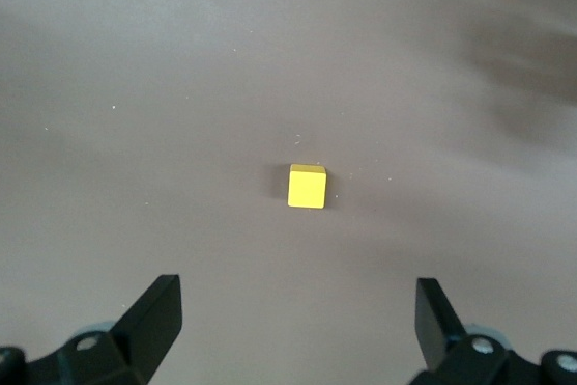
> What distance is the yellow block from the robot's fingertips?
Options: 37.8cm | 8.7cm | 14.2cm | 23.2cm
37.8cm
